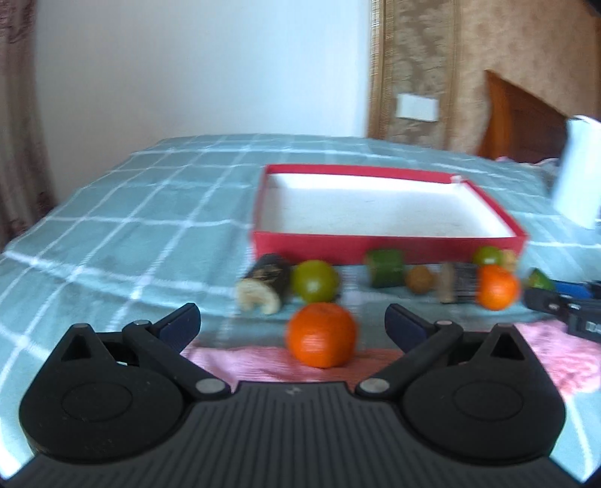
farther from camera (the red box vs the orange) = red box
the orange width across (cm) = 4.1
